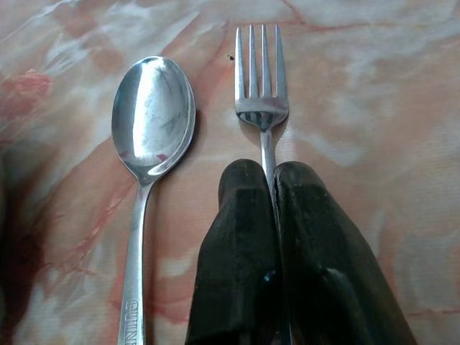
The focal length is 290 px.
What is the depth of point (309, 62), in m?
0.133
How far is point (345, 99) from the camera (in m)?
0.119
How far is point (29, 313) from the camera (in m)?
0.105
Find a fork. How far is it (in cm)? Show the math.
Position in the image: (266, 111)
Edge pixels: (236, 113), (288, 113)
Apparent span = 288 - 236 = 52 px
Physical span ≈ 2.2 cm
Depth = focal length · physical span / apparent span = 290 · 2.2 / 52 = 12.3 cm
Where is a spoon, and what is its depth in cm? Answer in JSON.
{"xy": [154, 103], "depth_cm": 11.8}
